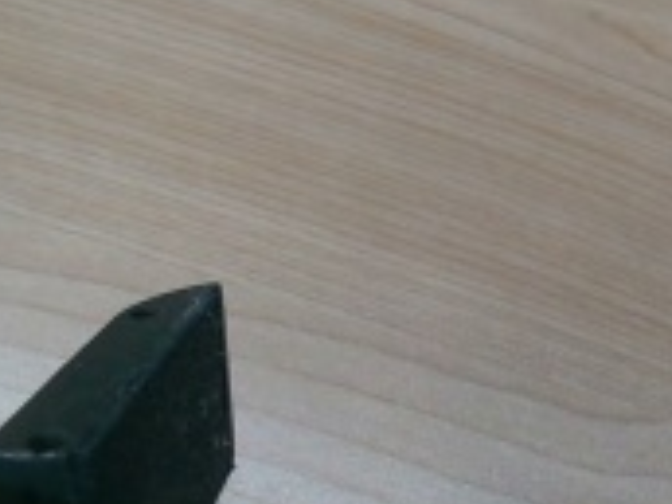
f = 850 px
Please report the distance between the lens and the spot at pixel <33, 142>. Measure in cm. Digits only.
18.5

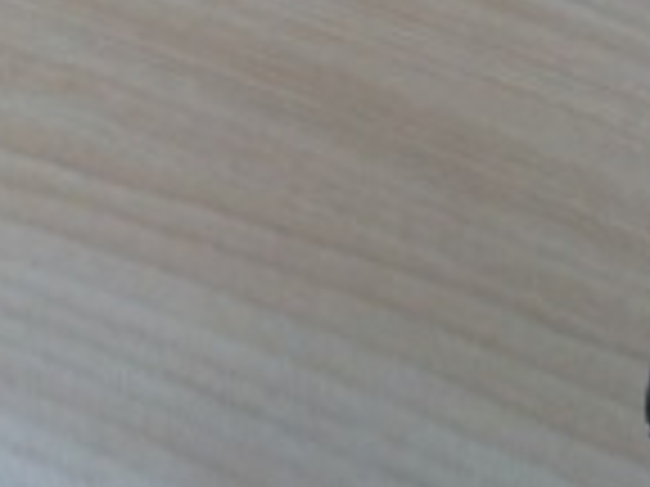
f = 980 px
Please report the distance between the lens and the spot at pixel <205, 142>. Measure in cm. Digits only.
19.4

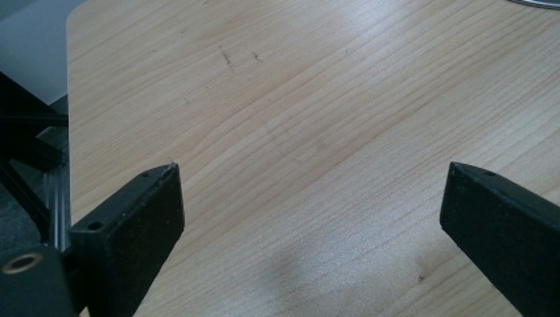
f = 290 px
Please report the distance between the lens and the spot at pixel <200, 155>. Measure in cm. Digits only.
19.2

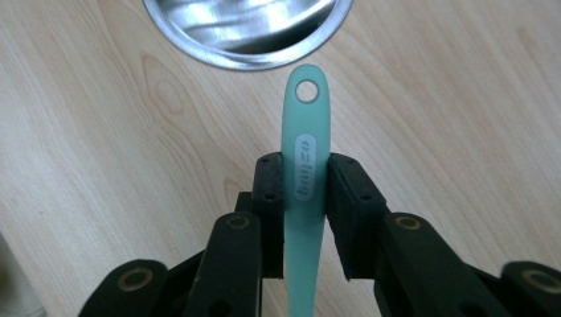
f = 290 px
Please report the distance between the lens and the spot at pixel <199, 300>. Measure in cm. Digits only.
4.8

